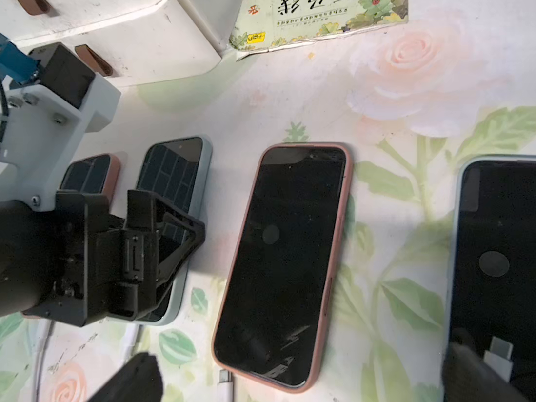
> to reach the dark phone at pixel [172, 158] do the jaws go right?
No.
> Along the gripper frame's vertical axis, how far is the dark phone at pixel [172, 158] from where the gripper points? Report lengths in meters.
down: 0.034
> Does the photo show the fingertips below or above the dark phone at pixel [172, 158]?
Below.
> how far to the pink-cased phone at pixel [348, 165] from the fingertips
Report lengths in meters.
0.154
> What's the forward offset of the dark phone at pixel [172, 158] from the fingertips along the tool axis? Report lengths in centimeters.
21.1
